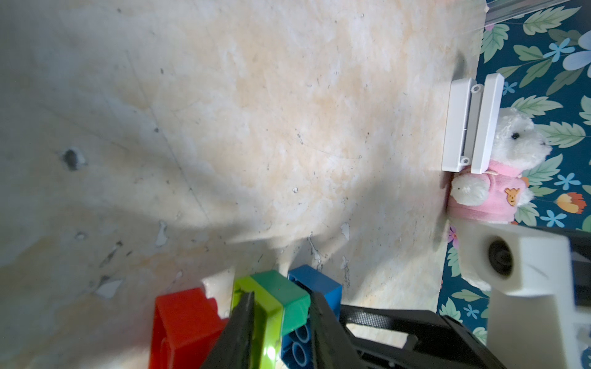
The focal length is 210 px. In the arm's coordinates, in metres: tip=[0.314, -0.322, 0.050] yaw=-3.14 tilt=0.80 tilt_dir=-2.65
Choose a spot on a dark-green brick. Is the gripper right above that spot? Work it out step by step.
Dark-green brick: at (288, 287)
Going straight down, the gripper lands at: (274, 294)
Offset right in the picture ≈ 0.013 m
Offset up in the picture ≈ -0.004 m
Picture right, in the arm's axes = (cos(yaw), sin(yaw)) = (cos(-3.14), sin(-3.14)) = (-1.000, -0.002)
Picture up, in the arm's axes = (-sin(yaw), cos(yaw)) = (0.002, -1.000)
Move = offset right · picture right + offset up · picture up = 0.013 · (-1.000, -0.002) + (-0.004) · (0.002, -1.000) = (-0.013, 0.004) m
Target = tip + move = (0.314, -0.322) + (-0.013, 0.004) = (0.301, -0.318) m
Length of the move = √((-0.013)² + 0.004²) = 0.014 m
Lined up (within 0.02 m)? 0.014 < 0.02, so yes
